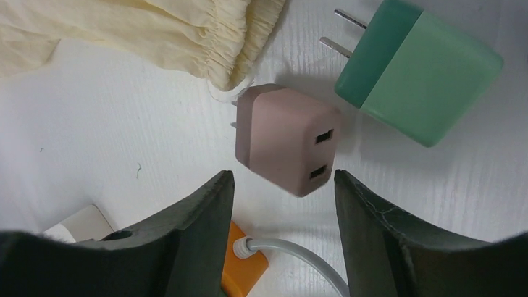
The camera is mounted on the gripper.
In this wrist-cam shot, is the teal plug near column 421, row 69 on the left or the right side of the fingers?
right

From the fingertips, how far forward (along the gripper axis) is the teal plug near column 421, row 69, in m? Round it.
0.01

